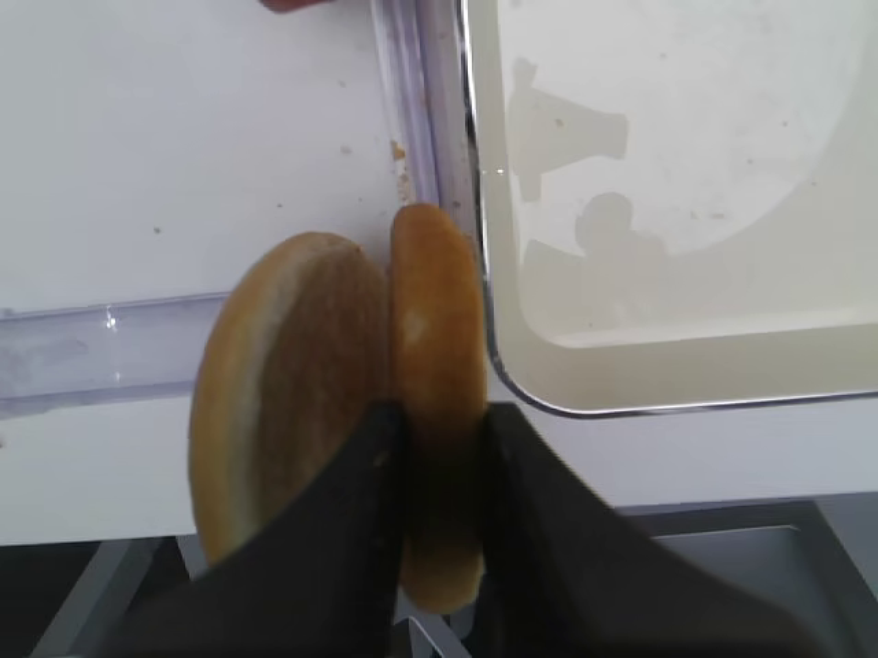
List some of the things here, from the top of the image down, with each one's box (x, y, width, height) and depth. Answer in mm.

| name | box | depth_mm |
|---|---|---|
| beige plastic tray | [462, 0, 416, 414] | 195 |
| clear plastic strip | [372, 0, 68, 204] | 179 |
| clear plastic strip | [0, 295, 225, 123] | 224 |

